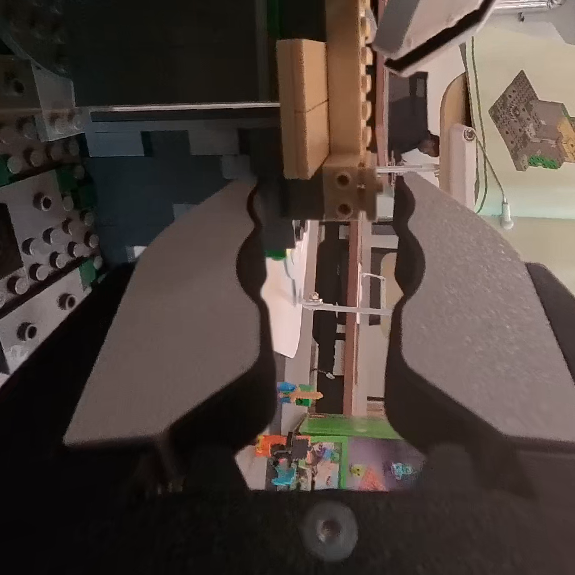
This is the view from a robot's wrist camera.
In this photo, does the spot at pixel column 235, row 11 lie less than 70 mm from the point the shot was taken from? True or false? -> false
I'm wondering how far the spot at pixel column 491, row 237 is from the spot at pixel column 186, row 170. Reply in plain English. -> About 94 mm apart.
From this vantage point, how far off is the spot at pixel column 139, row 339? Reply in plain English. -> About 82 mm.
depth of the spot at pixel column 30, row 553
Reply in plain English. -> The spot at pixel column 30, row 553 sits about 60 mm away.
distance camera the spot at pixel column 21, row 359
Reply in plain English. -> Around 142 mm.
